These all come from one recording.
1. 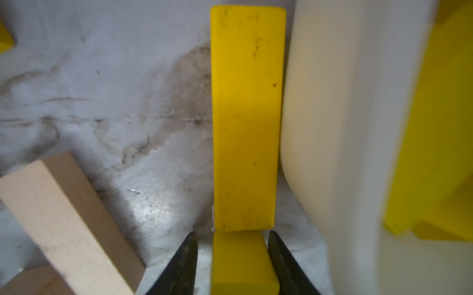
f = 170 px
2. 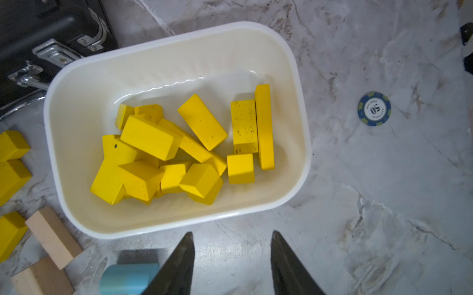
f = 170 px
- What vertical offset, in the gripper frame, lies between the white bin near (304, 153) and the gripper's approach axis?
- Roughly 1.4 centimetres up.
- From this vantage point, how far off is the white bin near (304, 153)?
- Approximately 15.3 centimetres.
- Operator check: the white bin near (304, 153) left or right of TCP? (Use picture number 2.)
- My answer: right.
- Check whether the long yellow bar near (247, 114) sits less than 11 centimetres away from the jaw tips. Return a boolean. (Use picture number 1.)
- True
